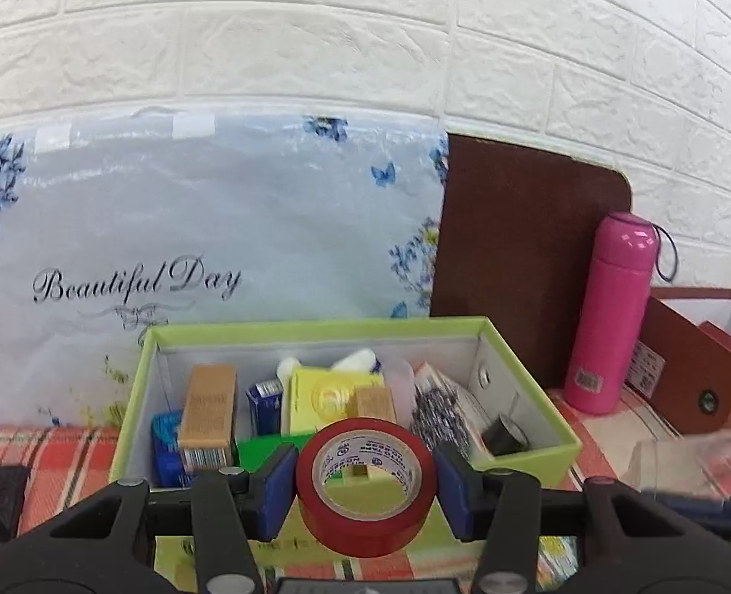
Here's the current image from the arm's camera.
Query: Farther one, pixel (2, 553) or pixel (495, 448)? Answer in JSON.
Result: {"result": "pixel (495, 448)"}
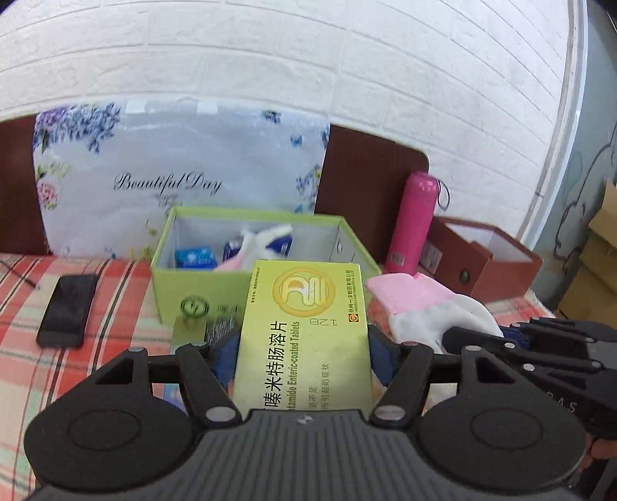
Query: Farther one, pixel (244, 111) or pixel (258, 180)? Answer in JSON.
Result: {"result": "pixel (258, 180)"}
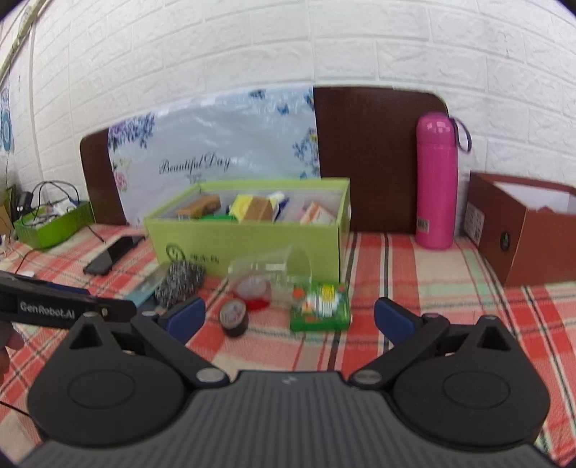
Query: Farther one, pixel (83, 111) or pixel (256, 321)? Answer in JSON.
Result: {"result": "pixel (83, 111)"}
